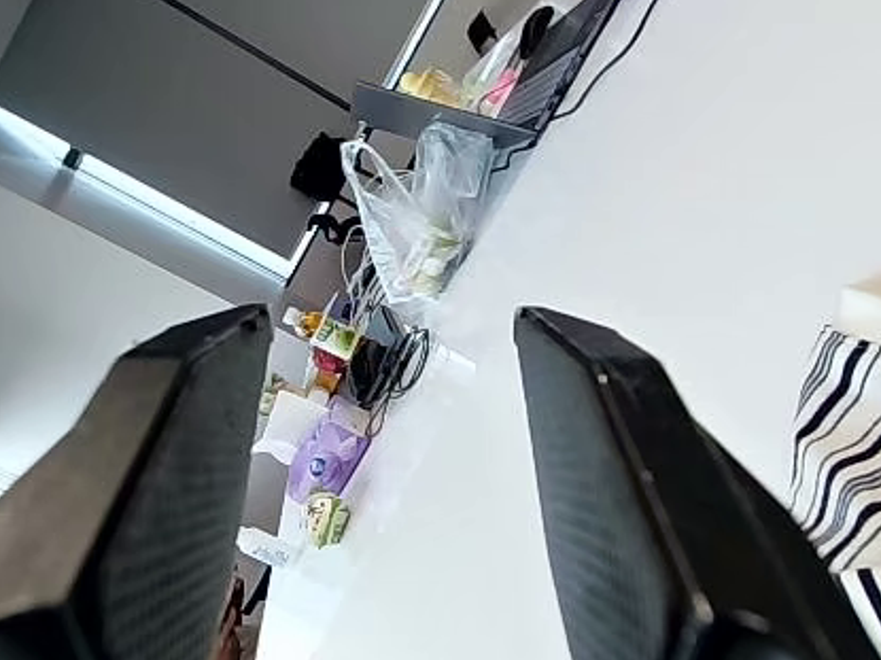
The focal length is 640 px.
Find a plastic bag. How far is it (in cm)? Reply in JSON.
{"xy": [419, 228], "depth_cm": 82.9}
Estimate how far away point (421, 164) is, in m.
0.873
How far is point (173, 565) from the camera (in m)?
0.067
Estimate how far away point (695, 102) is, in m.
0.457
